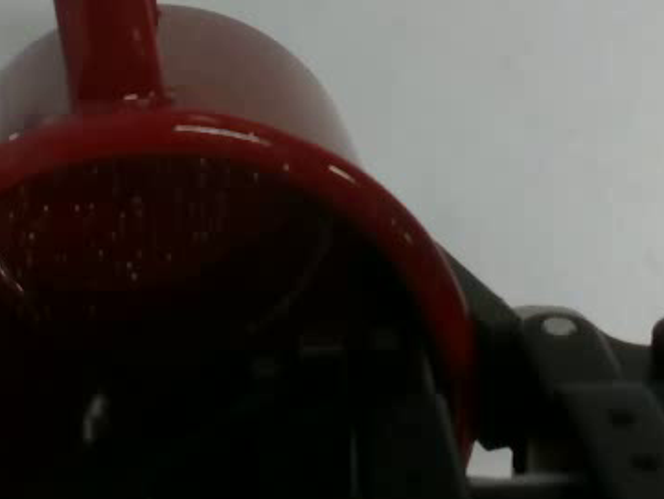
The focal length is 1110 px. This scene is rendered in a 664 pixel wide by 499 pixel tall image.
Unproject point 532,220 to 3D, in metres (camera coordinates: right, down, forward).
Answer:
(0.050, -0.008, 0.286)

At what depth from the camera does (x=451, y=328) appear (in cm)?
15.4

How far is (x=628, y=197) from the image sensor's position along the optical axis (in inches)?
11.21

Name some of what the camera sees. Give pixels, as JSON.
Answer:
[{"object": "red mug", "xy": [137, 284]}]

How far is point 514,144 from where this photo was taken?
28.5 cm

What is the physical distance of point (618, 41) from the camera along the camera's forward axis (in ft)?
0.932

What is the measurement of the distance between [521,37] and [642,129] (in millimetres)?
37

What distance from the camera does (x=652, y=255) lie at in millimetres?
285

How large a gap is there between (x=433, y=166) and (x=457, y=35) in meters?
0.034

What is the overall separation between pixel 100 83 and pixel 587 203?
170mm

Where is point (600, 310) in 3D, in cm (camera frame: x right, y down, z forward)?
(6.6, 1.5, 28.5)

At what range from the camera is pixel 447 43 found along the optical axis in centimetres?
28.6

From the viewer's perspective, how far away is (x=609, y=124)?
285 mm

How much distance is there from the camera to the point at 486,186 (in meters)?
0.286
